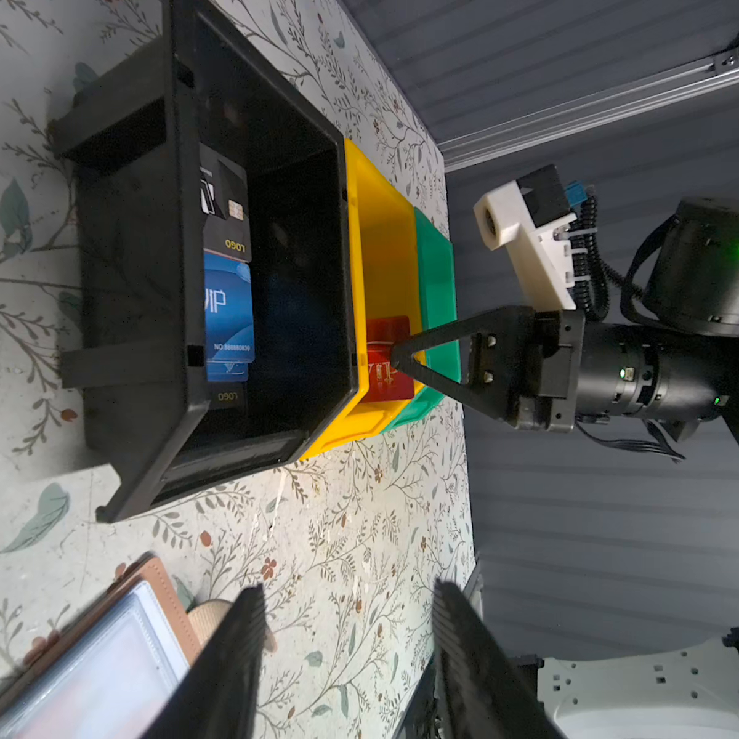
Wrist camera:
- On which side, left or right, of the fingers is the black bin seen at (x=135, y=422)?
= left
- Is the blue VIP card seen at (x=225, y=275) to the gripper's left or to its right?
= left
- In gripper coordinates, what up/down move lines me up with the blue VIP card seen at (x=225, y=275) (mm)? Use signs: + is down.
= -28
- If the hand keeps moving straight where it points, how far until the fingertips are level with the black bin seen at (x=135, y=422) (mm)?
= 65
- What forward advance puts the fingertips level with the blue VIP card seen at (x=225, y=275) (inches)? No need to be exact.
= 6
